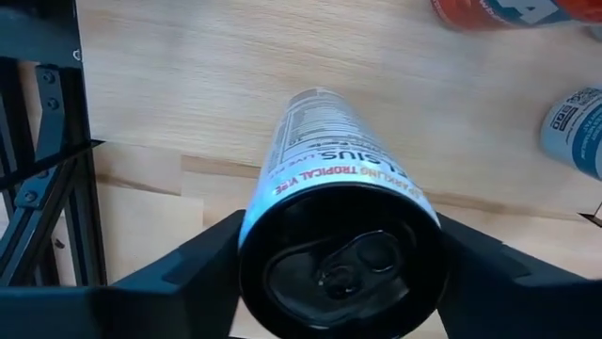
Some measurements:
true distance the point at [121, 108] to the point at [141, 129] = 0.019 meters.
the point at [141, 129] or the point at [455, 321] farther away = The point at [141, 129].
the point at [344, 290] camera distance = 0.081 meters.
the point at [375, 295] range from camera = 0.082 meters.
the point at [121, 108] distance from viewpoint = 0.220 meters.
more remote of the point at [288, 240] and the point at [515, 84] = The point at [515, 84].
the point at [455, 321] to the point at [375, 295] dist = 0.022 meters.
